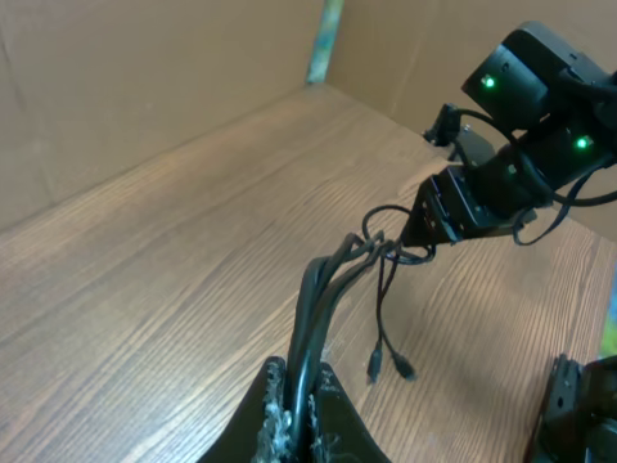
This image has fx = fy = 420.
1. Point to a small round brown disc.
I don't see a small round brown disc.
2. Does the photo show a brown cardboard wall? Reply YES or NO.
YES.
